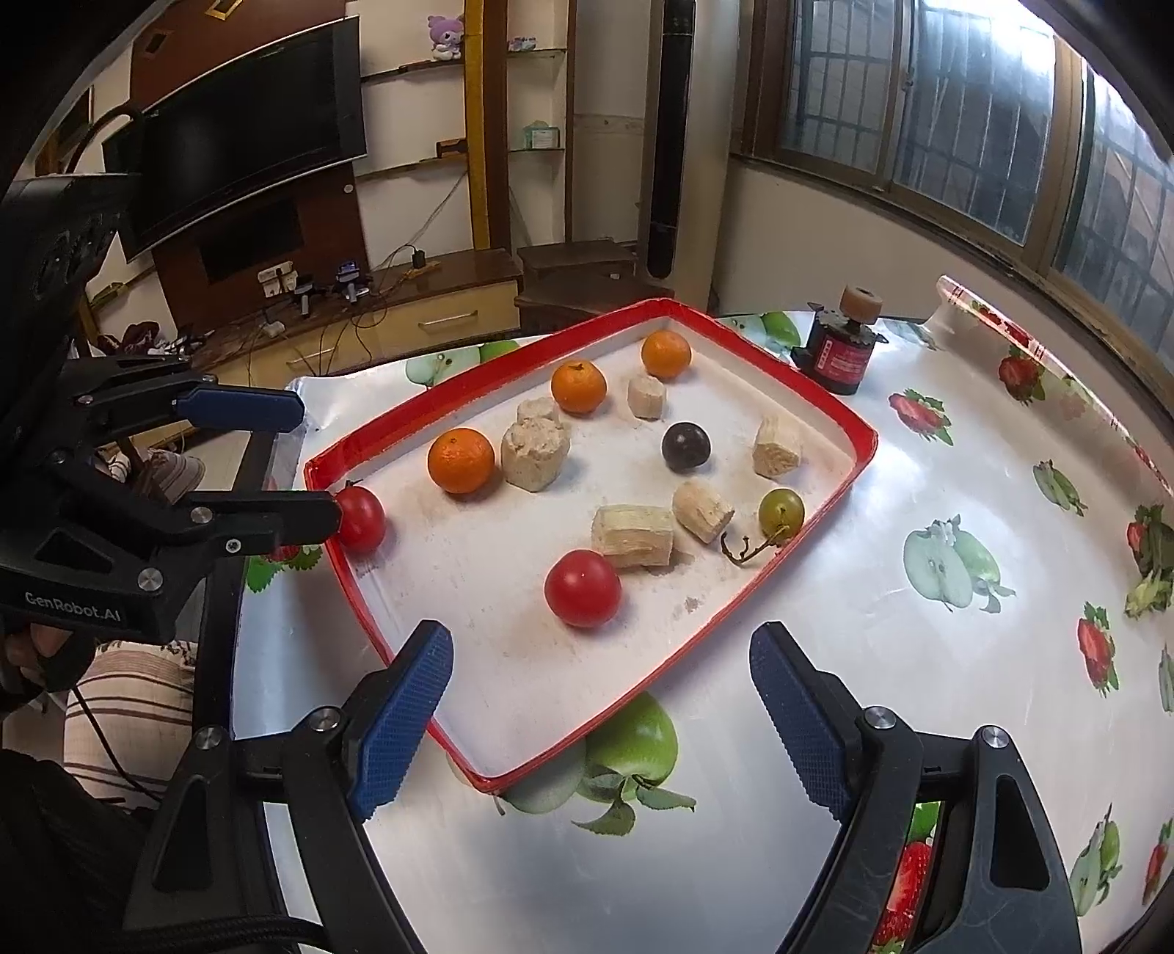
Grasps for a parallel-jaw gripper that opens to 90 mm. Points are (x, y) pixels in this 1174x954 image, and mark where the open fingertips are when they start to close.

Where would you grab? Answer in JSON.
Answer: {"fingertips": [[522, 603], [643, 605]]}

